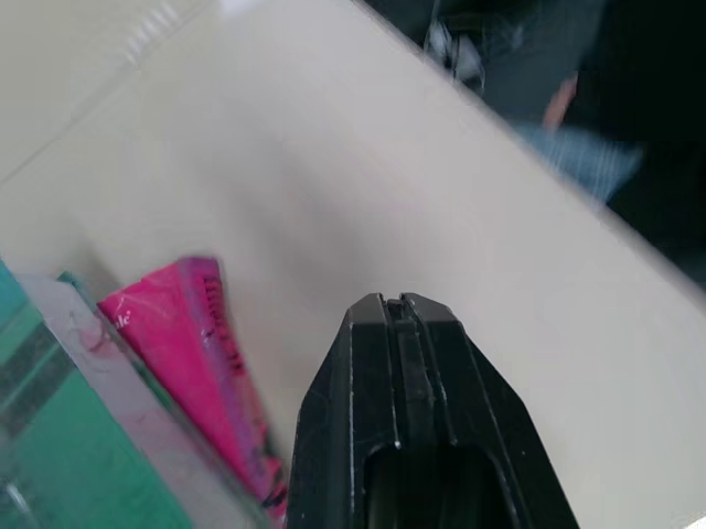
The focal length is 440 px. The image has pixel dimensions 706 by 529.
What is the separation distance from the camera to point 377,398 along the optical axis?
61 mm

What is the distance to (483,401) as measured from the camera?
62mm

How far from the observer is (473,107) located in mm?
207

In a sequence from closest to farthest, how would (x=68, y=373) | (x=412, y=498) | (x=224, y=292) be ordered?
1. (x=412, y=498)
2. (x=68, y=373)
3. (x=224, y=292)

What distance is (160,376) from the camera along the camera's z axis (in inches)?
6.91

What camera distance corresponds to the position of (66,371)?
0.14 metres

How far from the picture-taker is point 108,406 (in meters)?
0.14

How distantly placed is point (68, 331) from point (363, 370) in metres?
0.13

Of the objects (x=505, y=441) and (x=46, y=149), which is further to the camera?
(x=46, y=149)

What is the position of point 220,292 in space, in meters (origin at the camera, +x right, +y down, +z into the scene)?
(-0.058, 0.013, 0.203)

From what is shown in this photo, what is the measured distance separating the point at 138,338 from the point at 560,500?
17.0 centimetres

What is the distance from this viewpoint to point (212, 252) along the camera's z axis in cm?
21.3

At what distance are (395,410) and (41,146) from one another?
30.8cm

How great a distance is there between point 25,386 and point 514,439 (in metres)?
0.16

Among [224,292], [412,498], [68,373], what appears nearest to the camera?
[412,498]

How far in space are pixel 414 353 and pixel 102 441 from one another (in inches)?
4.40

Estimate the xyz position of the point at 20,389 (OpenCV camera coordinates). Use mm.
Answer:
(-109, 42, 145)

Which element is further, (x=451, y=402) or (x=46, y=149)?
(x=46, y=149)

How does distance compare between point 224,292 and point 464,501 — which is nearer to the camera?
point 464,501

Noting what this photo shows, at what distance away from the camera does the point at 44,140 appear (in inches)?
10.80

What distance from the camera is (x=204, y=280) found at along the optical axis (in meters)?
0.19

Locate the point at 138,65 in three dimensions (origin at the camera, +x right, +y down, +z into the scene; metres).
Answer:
(-0.128, -0.124, 0.268)

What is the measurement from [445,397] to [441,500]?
0.046ft
